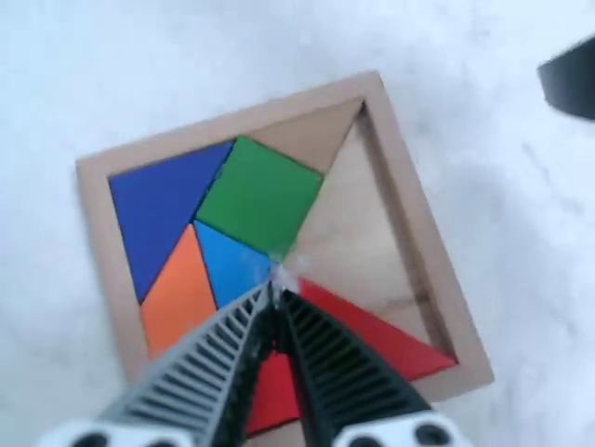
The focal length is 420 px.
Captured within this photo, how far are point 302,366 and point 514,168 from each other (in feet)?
0.35

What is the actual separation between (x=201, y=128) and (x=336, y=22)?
6.6 cm

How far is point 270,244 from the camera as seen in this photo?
0.442ft

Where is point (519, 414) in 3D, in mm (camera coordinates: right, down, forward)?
(76, 65, 140)

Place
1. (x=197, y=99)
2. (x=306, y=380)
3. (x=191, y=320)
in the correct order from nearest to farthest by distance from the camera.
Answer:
(x=306, y=380), (x=191, y=320), (x=197, y=99)

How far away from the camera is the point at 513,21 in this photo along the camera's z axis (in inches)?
6.29

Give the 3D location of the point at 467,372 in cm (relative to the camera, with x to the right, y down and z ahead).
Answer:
(5.6, 4.8, 13.3)

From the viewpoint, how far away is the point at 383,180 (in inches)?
5.78

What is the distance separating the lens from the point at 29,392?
0.14 meters

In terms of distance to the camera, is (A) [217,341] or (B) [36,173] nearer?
(A) [217,341]

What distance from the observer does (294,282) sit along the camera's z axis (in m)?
0.14

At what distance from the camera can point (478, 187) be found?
0.15 meters

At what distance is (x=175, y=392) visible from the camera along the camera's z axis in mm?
87

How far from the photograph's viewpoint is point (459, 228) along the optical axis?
0.487 feet

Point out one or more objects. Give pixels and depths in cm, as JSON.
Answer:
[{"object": "wooden tray", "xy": [423, 234], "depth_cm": 14.0}, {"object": "green square", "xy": [260, 196], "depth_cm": 13.7}, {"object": "red triangle", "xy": [371, 332], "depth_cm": 13.5}]

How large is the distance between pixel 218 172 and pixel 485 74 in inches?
4.11

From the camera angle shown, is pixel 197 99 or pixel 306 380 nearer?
pixel 306 380

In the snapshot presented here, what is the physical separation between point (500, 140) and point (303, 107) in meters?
0.07
